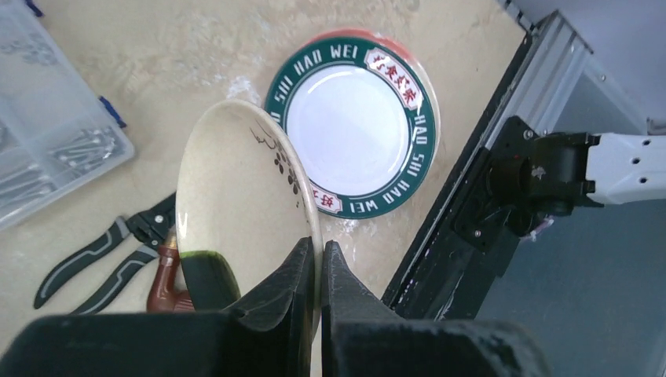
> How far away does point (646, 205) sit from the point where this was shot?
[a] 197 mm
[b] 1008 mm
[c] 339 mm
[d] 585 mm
d
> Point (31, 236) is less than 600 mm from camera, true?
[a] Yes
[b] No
a
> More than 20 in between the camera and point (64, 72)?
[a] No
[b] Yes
a
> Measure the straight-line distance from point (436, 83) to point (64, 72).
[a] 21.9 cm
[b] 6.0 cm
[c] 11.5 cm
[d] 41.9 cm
d
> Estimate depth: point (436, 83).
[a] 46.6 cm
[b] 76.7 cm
a
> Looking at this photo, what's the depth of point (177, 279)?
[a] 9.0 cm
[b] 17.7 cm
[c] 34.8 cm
c
